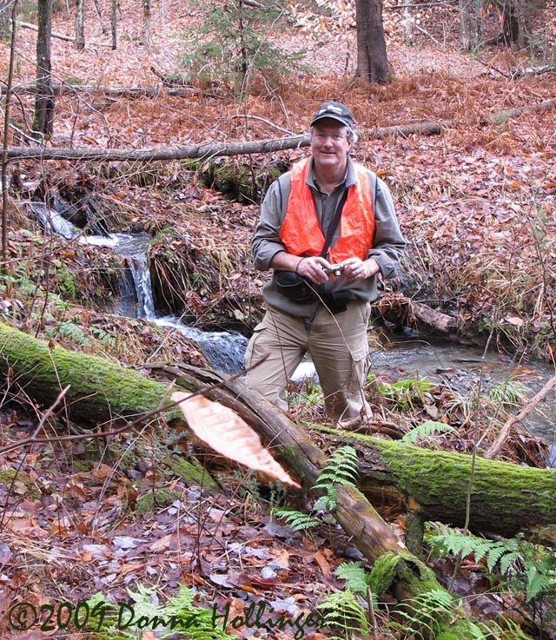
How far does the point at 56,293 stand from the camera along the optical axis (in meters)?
7.47

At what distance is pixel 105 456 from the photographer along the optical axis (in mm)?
4273

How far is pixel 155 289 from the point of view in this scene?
9.08 meters

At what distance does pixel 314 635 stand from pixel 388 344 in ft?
22.0

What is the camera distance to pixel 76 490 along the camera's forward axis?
3721 mm

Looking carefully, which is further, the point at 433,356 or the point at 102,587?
the point at 433,356

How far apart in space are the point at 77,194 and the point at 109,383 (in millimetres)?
6278

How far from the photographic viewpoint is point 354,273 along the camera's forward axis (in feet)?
14.5

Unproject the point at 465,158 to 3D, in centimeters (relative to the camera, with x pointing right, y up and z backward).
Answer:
(347, 300, -1251)

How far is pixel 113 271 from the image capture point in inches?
332

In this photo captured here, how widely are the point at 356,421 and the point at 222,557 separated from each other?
156 cm

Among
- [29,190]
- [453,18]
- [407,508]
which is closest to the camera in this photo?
[407,508]

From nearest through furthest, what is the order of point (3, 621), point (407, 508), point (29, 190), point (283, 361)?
point (3, 621), point (407, 508), point (283, 361), point (29, 190)

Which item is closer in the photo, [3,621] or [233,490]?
[3,621]

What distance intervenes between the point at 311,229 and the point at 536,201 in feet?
23.0

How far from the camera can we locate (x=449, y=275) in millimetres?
9898

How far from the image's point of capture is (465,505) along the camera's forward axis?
334 centimetres

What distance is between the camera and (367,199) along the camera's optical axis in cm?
460

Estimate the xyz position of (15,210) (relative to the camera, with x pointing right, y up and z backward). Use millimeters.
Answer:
(-3170, 1321, -8141)

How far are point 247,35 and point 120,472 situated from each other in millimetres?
11782

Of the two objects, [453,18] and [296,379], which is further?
[453,18]

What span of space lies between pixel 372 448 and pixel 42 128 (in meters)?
8.03

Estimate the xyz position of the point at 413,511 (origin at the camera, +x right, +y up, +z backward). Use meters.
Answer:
(0.70, -1.00, -3.50)
